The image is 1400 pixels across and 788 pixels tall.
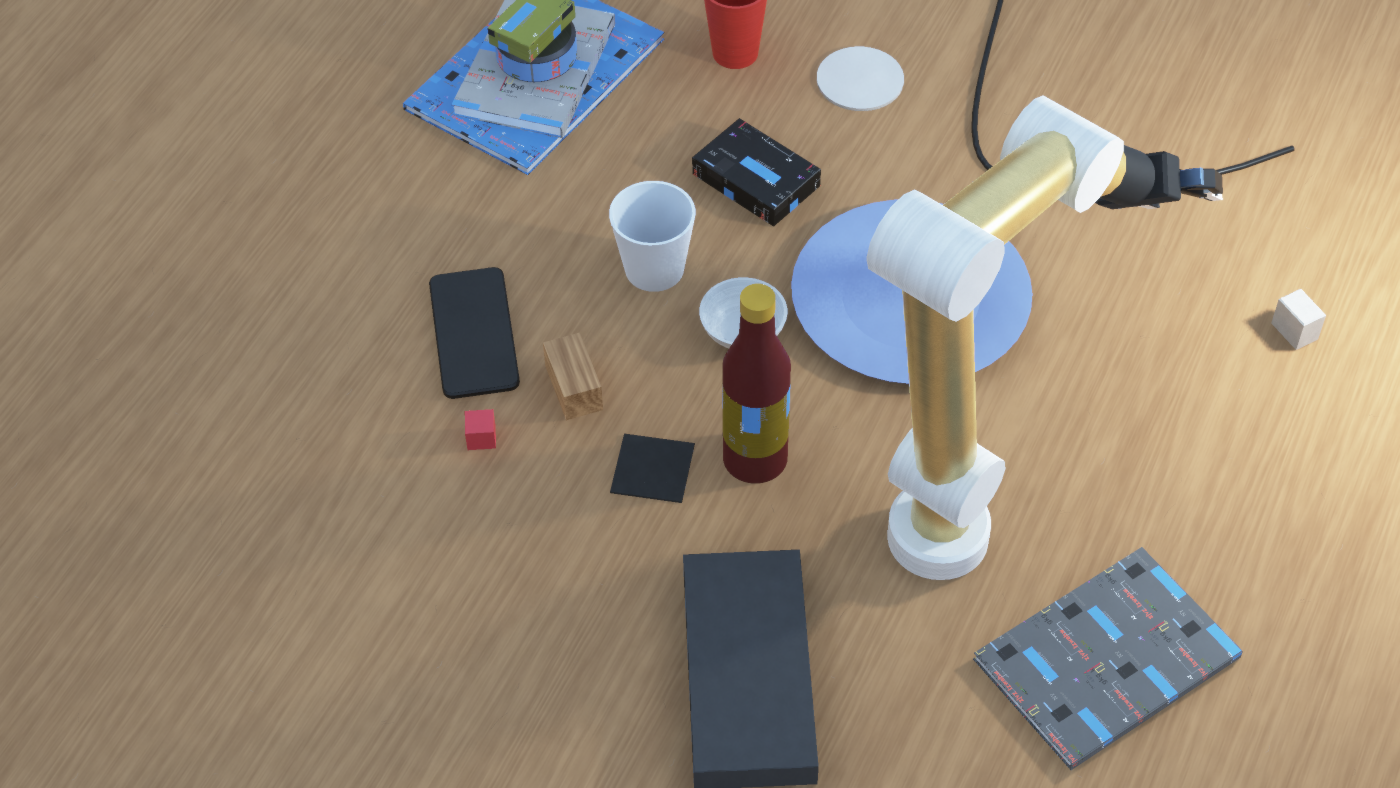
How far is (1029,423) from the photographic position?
210.7cm

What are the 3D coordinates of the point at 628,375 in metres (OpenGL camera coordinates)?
(-0.068, 0.018, -2.146)

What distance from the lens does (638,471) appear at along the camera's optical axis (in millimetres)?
2075

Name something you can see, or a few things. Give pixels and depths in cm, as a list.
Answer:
- tile (652, 468): 207.7 cm
- cube (480, 429): 207.6 cm

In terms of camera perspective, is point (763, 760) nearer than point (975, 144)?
Yes

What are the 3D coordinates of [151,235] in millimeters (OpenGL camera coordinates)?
(-549, 159, -2260)

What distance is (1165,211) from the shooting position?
2265mm

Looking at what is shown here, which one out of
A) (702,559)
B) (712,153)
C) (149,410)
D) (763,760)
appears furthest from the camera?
(712,153)

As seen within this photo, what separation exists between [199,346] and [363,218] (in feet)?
0.71

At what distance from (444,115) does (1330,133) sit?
91.6 centimetres

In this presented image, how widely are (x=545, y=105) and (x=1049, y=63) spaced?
53.7 cm

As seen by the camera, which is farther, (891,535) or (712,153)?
(712,153)

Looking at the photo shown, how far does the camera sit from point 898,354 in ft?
7.05

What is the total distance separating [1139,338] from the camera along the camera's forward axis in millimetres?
2167

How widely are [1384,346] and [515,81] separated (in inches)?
35.90

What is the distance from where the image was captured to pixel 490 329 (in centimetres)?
217.1

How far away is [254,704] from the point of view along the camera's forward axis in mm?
1934

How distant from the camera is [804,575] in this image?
79.05 inches
